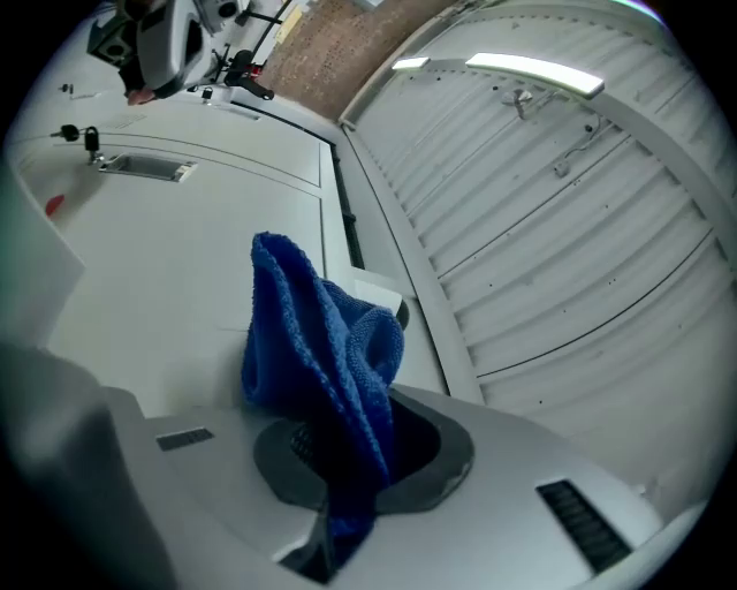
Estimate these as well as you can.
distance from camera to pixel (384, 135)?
221.2 centimetres

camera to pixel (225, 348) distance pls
7.8 centimetres

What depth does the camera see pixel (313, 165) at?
25.1 centimetres

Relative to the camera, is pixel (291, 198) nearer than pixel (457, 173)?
Yes

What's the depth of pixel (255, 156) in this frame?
17.1 centimetres

